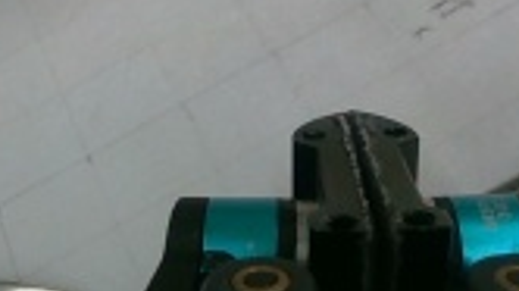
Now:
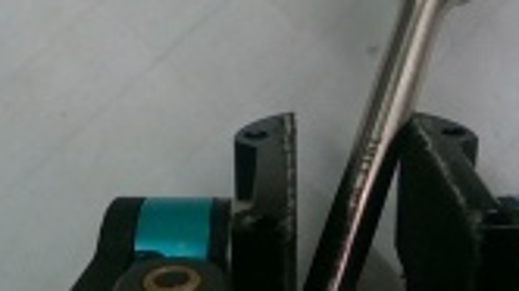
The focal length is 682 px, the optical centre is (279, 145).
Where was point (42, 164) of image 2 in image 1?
hidden
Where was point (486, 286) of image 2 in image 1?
on the gripper
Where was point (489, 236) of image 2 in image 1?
on the gripper
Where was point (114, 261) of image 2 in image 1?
on the gripper
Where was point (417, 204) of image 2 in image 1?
on the gripper
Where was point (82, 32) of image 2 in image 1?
out of view
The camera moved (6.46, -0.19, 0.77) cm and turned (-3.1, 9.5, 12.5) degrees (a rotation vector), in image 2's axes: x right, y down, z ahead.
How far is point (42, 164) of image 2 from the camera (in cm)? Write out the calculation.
Same point in image 1: hidden, so can't triangulate
Depth: about 12.8 cm
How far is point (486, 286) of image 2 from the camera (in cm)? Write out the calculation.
Same point in image 1: it moves with the camera, so can't triangulate
Depth: about 7.1 cm
